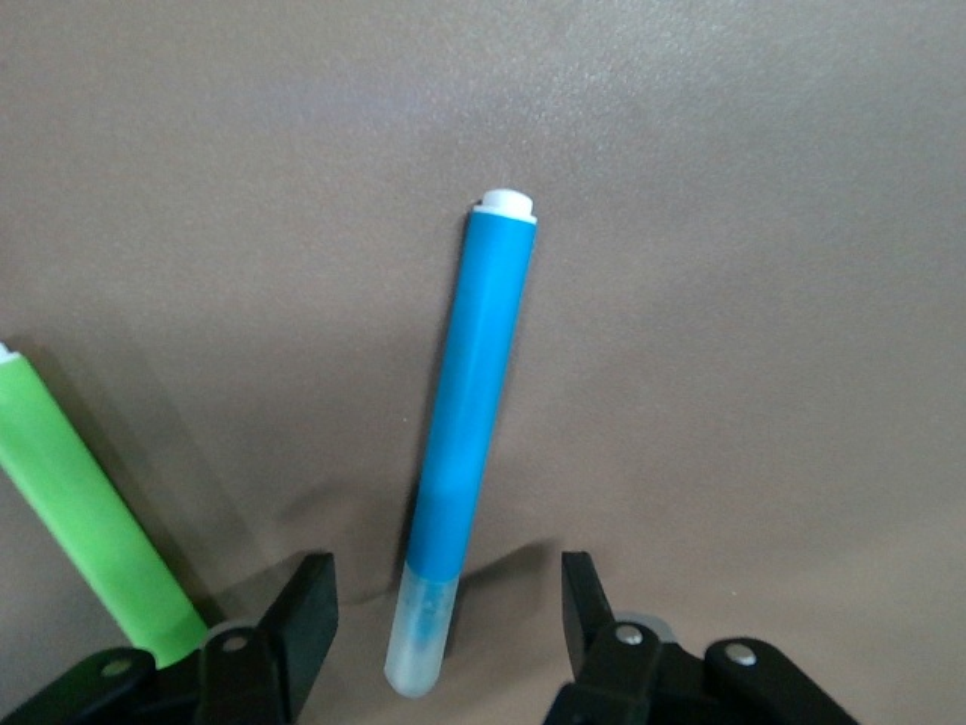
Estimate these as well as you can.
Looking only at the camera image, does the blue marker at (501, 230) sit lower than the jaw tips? No.
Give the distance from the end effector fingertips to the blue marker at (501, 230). Approximately 0.097 meters.
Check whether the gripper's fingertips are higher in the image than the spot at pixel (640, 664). Yes.
